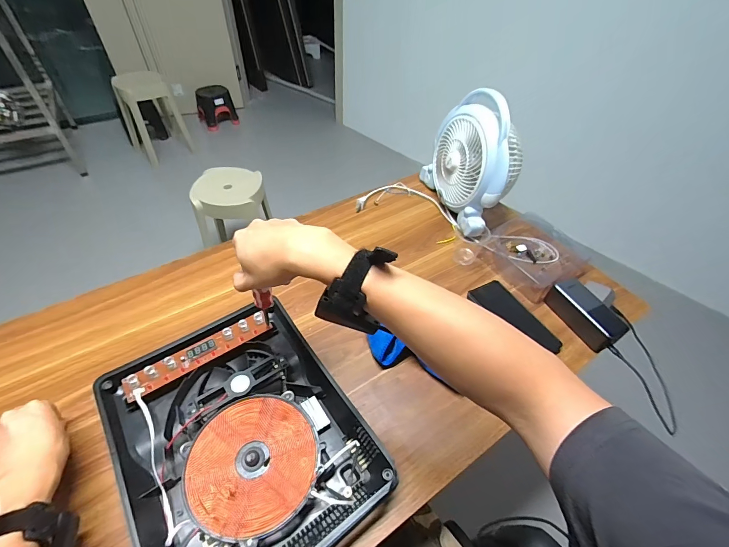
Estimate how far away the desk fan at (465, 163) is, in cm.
79.1
